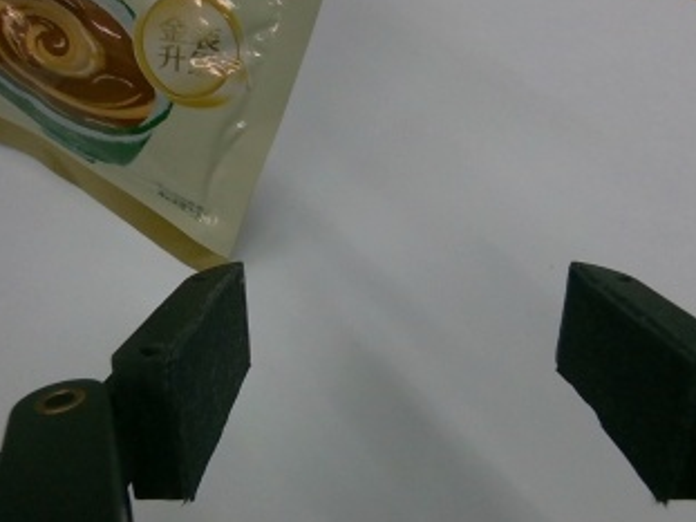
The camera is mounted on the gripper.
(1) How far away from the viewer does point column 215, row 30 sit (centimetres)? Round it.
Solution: 15 cm
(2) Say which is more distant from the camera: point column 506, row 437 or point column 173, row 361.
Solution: point column 506, row 437
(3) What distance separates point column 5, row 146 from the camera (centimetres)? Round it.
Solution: 17 cm
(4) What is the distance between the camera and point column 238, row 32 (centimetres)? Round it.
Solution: 15 cm
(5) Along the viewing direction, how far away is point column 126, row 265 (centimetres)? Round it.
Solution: 16 cm
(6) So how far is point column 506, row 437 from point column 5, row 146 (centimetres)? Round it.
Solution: 19 cm
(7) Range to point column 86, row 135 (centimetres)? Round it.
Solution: 16 cm
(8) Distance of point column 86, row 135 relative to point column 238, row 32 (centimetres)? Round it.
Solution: 6 cm
